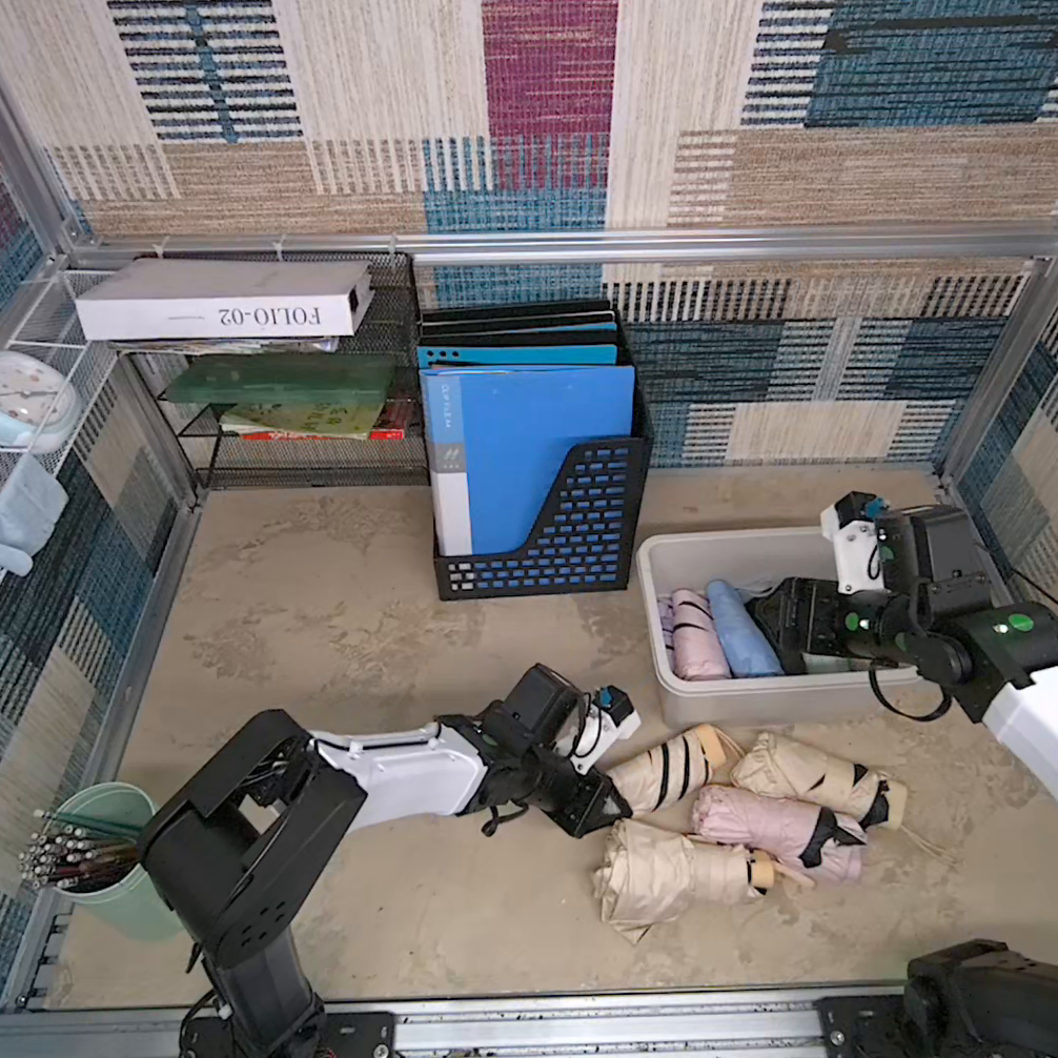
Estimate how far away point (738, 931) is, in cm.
82.2
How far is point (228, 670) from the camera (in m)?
1.022
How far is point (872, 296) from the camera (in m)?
1.047
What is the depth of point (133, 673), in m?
1.080
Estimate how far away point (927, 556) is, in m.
0.590
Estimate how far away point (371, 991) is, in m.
0.790
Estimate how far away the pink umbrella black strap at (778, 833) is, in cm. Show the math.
Endpoints: (690, 813), (867, 853)
Physical size: about 18.5 cm
Size in pixels = sqrt((867 - 690)^2 + (853 - 813)^2) = 181 px
Focal length: about 800 px
Depth = focal length * physical size / size in pixels = 800 * 18.5 / 181 = 81.8 cm
